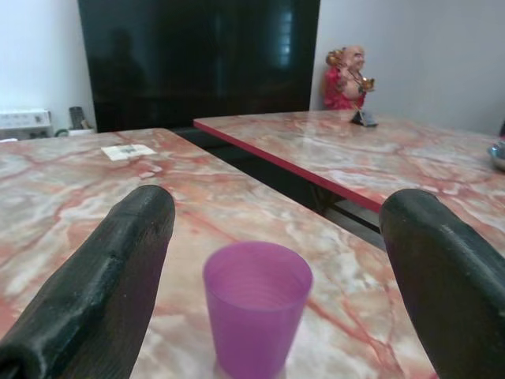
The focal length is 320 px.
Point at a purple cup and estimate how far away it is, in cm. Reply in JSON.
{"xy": [258, 282], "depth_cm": 23.9}
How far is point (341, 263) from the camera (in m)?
0.36
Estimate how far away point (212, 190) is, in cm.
53.1
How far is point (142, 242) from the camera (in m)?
0.07
